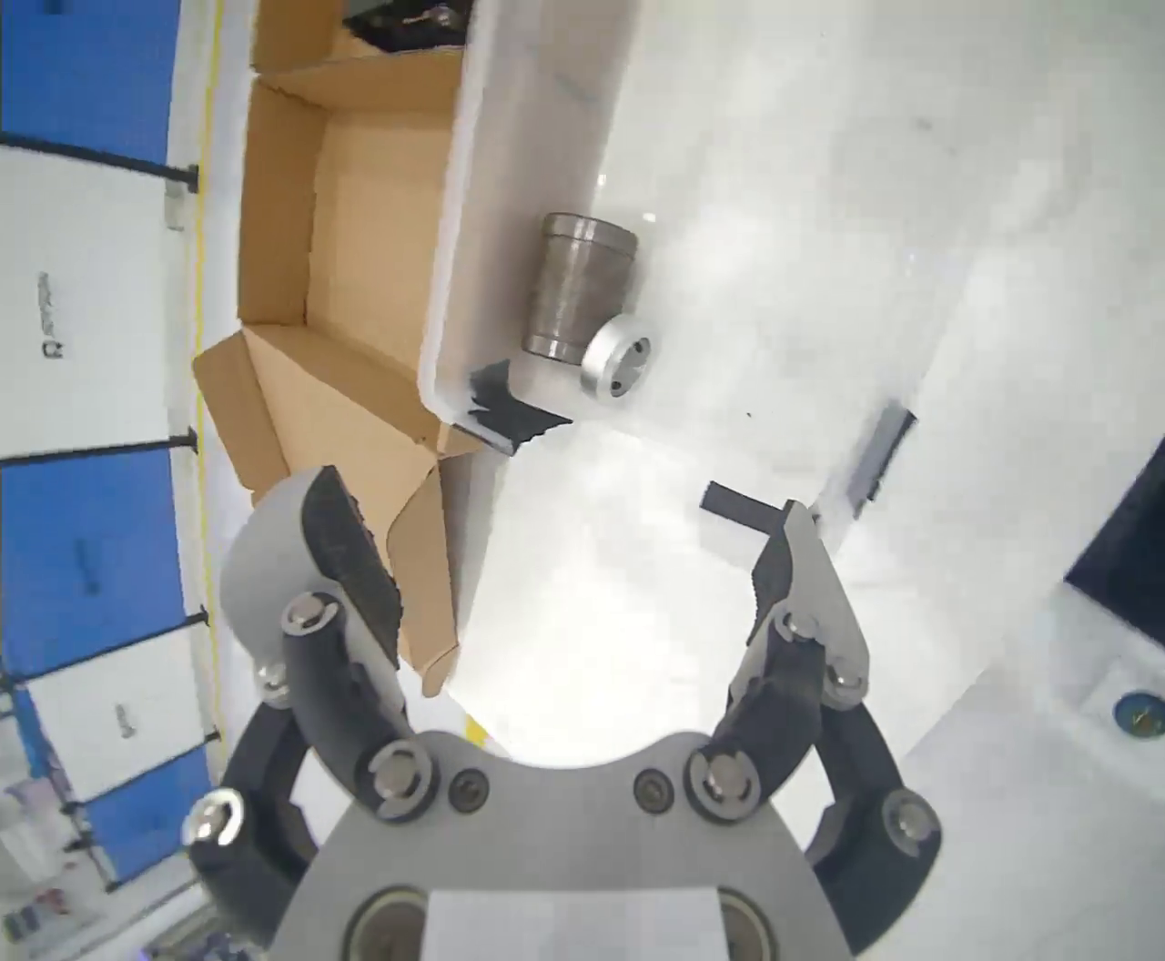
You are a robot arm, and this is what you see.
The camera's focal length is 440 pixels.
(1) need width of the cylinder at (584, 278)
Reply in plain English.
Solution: Probably around 1.8 inches.
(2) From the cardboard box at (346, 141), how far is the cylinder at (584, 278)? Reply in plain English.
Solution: They're about 12.9 inches apart.
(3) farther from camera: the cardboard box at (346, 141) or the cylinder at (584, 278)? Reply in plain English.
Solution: Probably the cardboard box.
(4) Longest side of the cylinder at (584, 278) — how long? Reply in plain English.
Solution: Roughly 2.7 inches.
